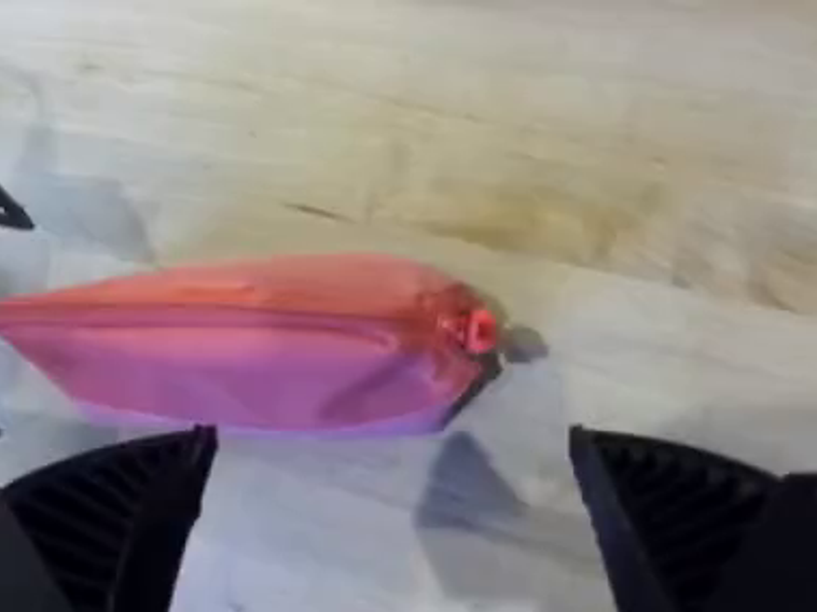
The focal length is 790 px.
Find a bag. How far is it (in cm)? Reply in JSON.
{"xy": [292, 343], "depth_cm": 32.3}
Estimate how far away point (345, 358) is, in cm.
32.1
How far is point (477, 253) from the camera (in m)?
0.387
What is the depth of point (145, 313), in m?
0.341
